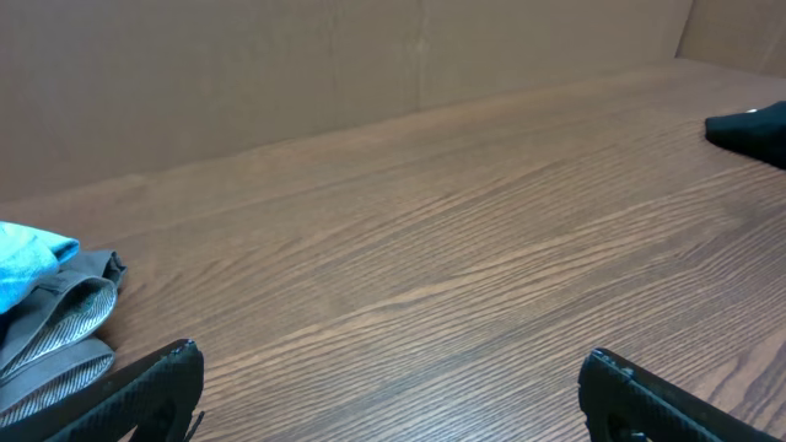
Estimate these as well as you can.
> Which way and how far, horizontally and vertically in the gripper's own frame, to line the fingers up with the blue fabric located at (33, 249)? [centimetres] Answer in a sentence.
The in-plane displacement from the gripper axis to the blue fabric located at (33, 249) amounts to 22.2 centimetres left and 5.0 centimetres down.
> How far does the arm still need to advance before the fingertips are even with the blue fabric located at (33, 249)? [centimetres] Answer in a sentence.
Projected onto the approach axis, the distance from the fingertips to the blue fabric located at (33, 249) comes to 14.0 centimetres.
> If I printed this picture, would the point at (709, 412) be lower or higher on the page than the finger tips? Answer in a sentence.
The point at (709, 412) is lower in the picture.
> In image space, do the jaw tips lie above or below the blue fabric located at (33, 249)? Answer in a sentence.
In the photo, the jaw tips are below the blue fabric located at (33, 249).
